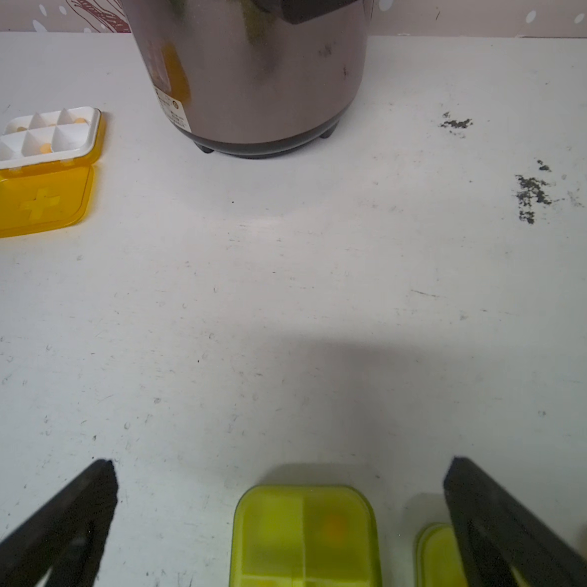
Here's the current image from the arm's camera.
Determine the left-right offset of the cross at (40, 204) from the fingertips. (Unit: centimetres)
21.9 left
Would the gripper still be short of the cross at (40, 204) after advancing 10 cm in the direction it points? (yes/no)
Yes
